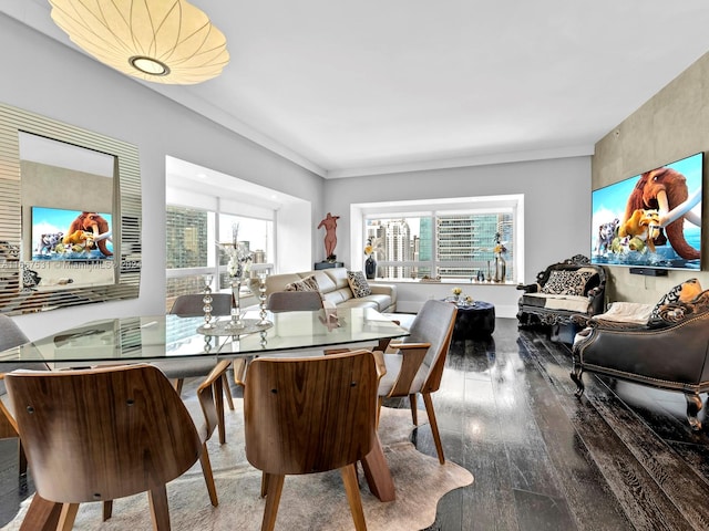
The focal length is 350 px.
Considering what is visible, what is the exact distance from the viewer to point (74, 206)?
244 cm

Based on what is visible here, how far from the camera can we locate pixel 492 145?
198 inches

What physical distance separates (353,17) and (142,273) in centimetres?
256

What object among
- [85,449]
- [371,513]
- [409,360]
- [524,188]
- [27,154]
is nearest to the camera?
[85,449]

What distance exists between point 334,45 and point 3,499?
319 centimetres

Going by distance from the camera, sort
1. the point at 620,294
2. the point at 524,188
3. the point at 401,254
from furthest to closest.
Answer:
the point at 401,254 → the point at 524,188 → the point at 620,294

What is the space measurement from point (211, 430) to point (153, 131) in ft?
9.00

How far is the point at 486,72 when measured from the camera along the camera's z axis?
2.99m

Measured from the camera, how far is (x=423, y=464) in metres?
1.81

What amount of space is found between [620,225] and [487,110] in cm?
206

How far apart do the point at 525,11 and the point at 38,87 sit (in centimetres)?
316

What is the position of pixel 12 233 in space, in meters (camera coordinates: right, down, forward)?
(-2.04, -0.19, 2.09)

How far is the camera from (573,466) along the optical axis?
178 centimetres

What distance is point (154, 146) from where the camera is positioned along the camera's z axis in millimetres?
3072

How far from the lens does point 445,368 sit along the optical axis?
10.6 feet

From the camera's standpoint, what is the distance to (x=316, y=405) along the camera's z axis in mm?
1092

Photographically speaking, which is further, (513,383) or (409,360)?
(513,383)

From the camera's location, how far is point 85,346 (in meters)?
1.62

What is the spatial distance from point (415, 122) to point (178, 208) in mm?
3011

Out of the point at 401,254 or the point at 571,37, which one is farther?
the point at 401,254

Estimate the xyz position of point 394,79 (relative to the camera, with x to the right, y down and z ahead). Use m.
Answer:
(0.36, -1.65, 3.09)

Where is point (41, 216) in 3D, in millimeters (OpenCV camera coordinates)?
(-1999, -315, 2240)

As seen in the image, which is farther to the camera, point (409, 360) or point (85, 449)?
point (409, 360)
